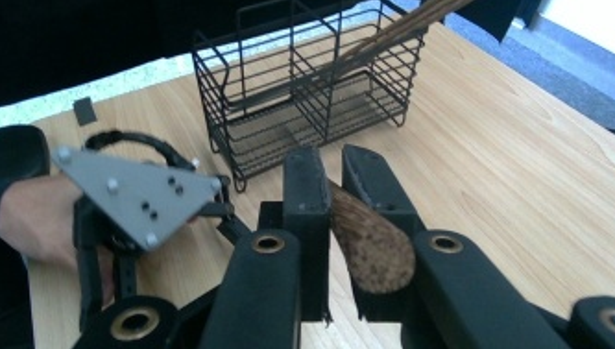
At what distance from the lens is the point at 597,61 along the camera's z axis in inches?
64.12

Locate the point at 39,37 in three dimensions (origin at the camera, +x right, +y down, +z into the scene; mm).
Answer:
(-734, -375, 1054)

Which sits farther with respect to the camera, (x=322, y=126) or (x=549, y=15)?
(x=549, y=15)

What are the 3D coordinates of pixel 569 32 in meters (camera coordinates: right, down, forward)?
(1.110, -0.604, 1.698)

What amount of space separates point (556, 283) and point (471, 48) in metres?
0.360

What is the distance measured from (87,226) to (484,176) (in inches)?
14.32

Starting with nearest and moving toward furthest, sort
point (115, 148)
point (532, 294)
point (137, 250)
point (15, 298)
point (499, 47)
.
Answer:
point (137, 250)
point (532, 294)
point (115, 148)
point (15, 298)
point (499, 47)

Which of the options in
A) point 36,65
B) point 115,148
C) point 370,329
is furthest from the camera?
point 36,65

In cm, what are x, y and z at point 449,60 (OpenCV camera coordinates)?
(19.8, -16.0, 55.8)

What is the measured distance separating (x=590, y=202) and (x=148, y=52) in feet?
4.024

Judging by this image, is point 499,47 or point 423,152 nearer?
point 423,152

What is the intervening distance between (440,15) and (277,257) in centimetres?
33.9

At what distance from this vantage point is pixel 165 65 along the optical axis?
1.561m

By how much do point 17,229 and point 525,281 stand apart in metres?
0.392

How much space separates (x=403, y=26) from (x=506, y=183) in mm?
191

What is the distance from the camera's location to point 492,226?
378mm

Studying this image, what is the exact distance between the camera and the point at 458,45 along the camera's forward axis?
0.585 meters

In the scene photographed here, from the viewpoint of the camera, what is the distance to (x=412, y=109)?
48.8cm

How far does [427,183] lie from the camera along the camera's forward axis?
16.19 inches

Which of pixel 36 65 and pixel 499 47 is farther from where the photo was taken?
pixel 499 47

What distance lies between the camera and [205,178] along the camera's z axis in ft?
0.798

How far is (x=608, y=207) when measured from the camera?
1.299 ft

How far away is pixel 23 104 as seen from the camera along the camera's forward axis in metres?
1.411
